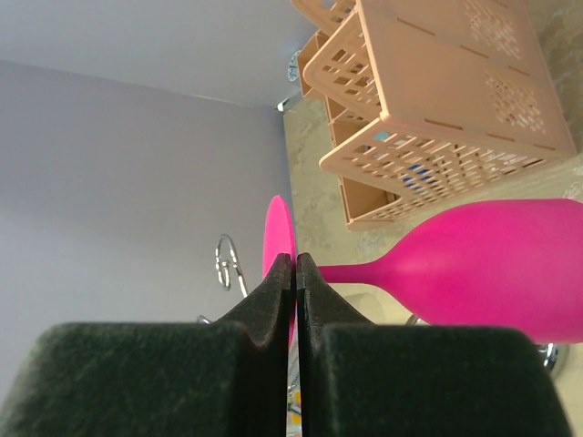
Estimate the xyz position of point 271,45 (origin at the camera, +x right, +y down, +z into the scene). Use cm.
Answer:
(-4.8, -32.5, 64.8)

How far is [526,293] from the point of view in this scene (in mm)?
157

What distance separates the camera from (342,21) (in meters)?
0.355

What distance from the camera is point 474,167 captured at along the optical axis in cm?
35.2

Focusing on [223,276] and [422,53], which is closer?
[422,53]

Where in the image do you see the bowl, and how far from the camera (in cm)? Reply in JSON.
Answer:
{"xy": [496, 266], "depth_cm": 15.9}

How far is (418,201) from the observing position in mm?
460

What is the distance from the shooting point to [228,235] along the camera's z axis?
75.5 centimetres

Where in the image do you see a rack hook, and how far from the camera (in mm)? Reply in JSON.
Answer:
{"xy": [227, 261], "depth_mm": 747}

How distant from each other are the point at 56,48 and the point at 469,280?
2.383ft

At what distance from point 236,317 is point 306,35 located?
65.0 cm

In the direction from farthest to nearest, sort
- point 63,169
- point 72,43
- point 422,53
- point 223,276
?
point 223,276 > point 63,169 > point 72,43 > point 422,53

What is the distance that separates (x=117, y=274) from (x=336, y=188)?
1.432ft

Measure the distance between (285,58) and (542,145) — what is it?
0.510 metres

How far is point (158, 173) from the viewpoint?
0.721m

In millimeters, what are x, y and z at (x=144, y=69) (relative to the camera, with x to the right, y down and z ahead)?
(-293, -294, 678)

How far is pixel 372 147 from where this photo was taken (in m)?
0.262

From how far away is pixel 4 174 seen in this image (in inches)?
23.13

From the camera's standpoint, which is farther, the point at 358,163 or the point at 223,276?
the point at 223,276
